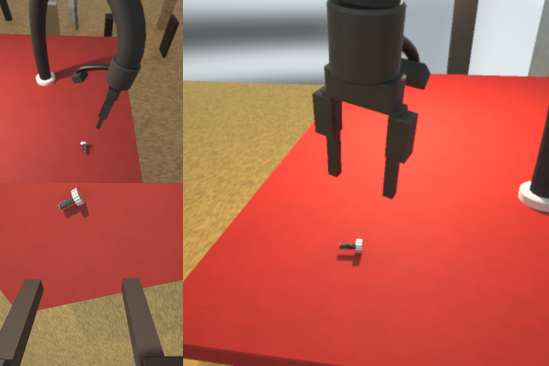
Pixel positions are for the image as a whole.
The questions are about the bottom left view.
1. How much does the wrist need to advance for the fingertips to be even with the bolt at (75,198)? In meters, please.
0.150
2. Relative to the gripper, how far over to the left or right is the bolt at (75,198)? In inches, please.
left by 0.6
